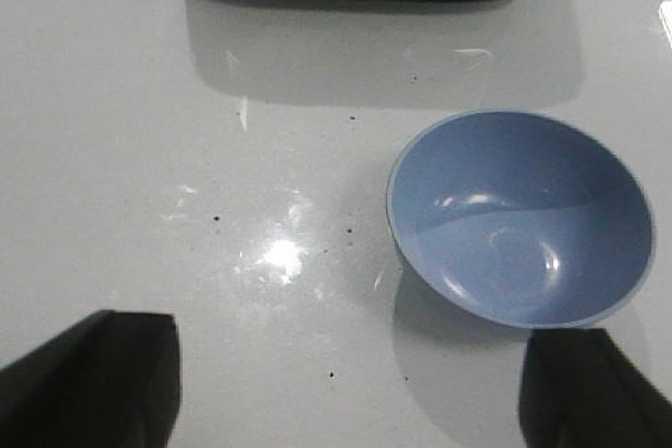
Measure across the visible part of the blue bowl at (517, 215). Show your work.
Actual size ≈ 13.3 cm
Opposite edges: (392, 176), (650, 262)
Apparent size = sqrt((650 - 392)^2 + (262 - 176)^2) = 272 px
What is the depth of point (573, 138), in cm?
37.9
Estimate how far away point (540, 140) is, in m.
0.388
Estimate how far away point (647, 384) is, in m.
0.093
